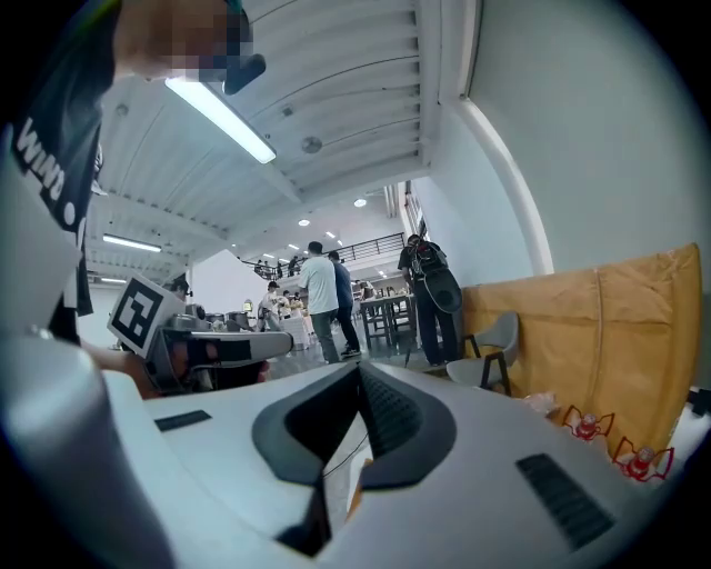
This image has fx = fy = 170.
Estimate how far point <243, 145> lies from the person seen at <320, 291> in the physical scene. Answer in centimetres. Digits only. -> 165.7
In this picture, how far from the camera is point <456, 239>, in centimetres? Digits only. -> 183.9
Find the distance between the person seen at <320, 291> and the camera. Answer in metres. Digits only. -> 1.875
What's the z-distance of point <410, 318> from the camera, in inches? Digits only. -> 99.8
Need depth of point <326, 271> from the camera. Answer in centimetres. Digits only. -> 193.3
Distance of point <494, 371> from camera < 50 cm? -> no
